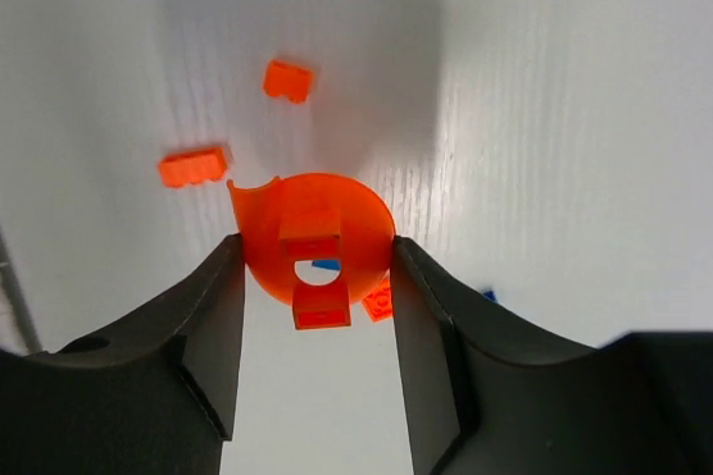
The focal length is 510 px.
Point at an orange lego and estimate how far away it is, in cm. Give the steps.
Location: (290, 81)
Opposite edges: (266, 76), (309, 87)
Span in the image = √((309 − 266)² + (87 − 76)²) = 44 px
True span ≈ 1.5 cm
Depth = focal length × true span ÷ span in the image = 510 × 1.5 ÷ 44 = 17.4 cm
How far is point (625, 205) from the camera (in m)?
0.19
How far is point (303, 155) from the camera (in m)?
0.19
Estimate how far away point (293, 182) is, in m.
0.14
